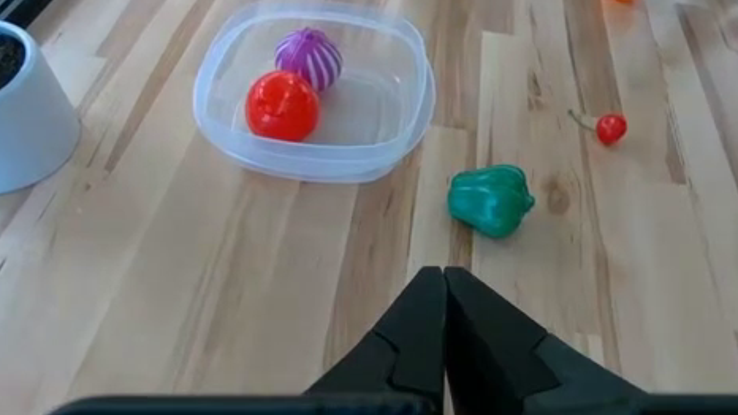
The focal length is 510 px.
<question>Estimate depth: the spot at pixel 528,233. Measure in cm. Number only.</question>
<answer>36.8</answer>
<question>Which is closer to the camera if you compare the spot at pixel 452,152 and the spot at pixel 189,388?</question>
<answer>spot at pixel 189,388</answer>
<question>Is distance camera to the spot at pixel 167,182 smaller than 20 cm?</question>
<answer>No.</answer>
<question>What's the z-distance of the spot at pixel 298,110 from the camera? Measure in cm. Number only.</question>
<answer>37.9</answer>
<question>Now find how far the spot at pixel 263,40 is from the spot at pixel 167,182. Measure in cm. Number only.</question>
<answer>16.6</answer>
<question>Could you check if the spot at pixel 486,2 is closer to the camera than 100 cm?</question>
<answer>Yes.</answer>
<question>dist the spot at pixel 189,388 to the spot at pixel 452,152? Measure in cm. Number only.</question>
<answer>24.9</answer>
